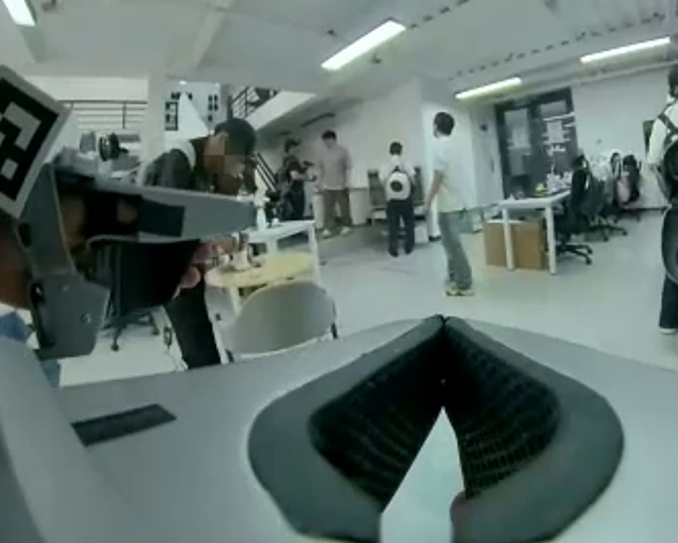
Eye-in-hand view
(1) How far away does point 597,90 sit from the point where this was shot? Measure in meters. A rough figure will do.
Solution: 3.2 m
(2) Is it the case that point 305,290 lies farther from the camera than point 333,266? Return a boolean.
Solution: false
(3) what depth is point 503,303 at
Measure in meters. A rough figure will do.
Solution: 2.4 m
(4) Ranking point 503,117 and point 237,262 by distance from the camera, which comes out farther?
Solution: point 503,117
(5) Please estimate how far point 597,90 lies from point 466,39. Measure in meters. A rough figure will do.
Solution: 2.6 m
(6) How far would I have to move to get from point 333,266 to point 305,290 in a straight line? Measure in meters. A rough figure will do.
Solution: 3.3 m
